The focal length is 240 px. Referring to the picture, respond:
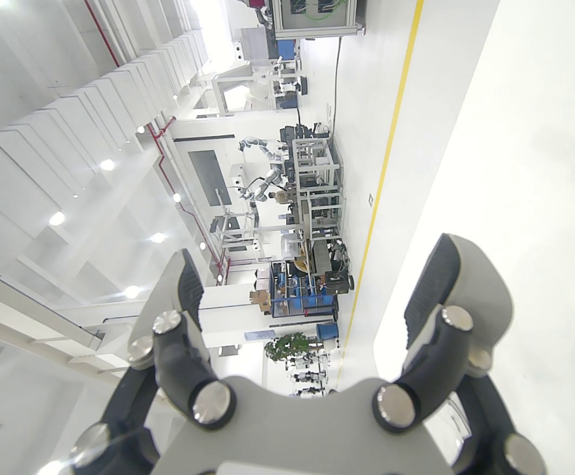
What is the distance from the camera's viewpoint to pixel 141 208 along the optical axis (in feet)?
19.692

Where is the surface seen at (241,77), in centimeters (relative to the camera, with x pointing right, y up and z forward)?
(-113.5, 403.6, 605.4)

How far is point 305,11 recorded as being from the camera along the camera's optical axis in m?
2.322

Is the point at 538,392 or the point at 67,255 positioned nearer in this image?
the point at 538,392

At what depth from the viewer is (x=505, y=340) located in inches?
10.22

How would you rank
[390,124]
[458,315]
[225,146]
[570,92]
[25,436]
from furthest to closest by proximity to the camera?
[225,146]
[25,436]
[390,124]
[570,92]
[458,315]

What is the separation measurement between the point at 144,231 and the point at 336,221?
471.8 centimetres

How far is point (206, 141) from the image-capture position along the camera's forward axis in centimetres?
675.9

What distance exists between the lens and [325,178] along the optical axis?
165.28 inches

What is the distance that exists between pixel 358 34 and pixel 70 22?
196.64 inches

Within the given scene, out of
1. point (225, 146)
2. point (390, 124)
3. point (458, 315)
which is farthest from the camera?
point (225, 146)

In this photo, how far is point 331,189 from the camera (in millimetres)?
4261

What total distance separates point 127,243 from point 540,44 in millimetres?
6721

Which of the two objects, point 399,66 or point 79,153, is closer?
point 399,66

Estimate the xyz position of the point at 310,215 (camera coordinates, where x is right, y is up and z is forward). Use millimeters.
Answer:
(429, 394, 4313)

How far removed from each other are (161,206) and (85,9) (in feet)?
12.720

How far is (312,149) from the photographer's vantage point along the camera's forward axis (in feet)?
14.575

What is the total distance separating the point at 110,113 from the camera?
14.330 feet

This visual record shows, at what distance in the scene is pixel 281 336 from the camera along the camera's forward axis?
19.404 ft

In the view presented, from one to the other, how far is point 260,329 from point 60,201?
4.325m

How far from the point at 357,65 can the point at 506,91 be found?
123.64 inches

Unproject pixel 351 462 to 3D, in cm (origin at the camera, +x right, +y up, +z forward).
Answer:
(1.4, -4.7, 5.0)

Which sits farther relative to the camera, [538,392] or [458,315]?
[538,392]
